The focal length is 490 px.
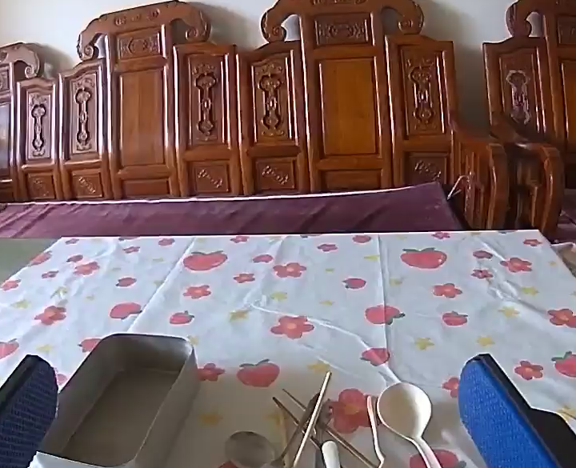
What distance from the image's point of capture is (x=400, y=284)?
743 mm

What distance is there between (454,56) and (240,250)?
1.00m

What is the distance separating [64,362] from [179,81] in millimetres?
1211

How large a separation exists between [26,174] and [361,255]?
4.909 ft

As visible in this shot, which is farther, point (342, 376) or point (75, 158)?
point (75, 158)

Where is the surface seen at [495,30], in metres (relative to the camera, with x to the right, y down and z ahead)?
(0.694, -0.666, 1.428)

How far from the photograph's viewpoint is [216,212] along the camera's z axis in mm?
1440

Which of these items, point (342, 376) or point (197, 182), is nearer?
point (342, 376)

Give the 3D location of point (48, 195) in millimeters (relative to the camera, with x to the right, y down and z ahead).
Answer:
(-923, -147, 1745)

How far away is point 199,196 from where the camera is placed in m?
1.64

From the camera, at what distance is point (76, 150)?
1.70m

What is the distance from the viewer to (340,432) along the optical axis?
0.47m

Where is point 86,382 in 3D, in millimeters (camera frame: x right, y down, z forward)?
(-228, 171, 513)

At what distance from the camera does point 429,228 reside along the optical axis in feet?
3.94

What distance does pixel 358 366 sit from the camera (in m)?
0.57

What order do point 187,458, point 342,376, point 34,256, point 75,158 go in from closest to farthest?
point 187,458, point 342,376, point 34,256, point 75,158

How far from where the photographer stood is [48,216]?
155.1cm

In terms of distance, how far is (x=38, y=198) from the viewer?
1753mm

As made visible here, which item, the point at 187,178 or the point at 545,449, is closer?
the point at 545,449

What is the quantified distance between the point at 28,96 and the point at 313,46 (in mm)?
1129

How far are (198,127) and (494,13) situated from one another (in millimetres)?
1073

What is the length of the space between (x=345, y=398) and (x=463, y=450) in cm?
14.6

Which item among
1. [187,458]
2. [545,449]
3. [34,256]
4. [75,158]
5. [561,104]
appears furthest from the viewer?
[75,158]
